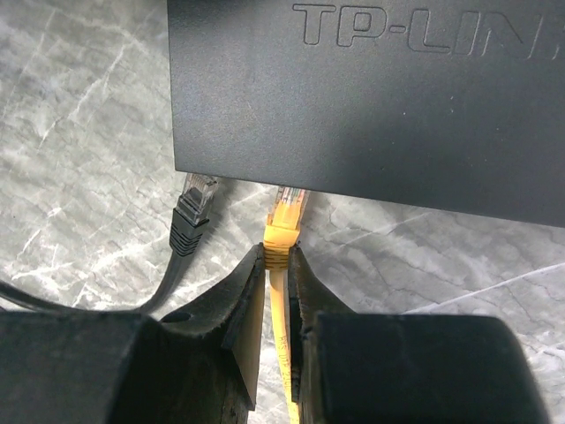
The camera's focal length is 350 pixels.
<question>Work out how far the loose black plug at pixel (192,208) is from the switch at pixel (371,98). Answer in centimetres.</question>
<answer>8.0cm</answer>
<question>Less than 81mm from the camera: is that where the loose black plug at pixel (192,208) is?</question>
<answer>no</answer>
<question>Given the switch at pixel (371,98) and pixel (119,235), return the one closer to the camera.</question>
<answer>the switch at pixel (371,98)</answer>
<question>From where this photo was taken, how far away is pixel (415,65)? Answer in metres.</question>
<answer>0.094m</answer>
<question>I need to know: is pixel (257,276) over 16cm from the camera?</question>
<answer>no</answer>
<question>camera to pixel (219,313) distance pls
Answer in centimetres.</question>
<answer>7.6cm</answer>
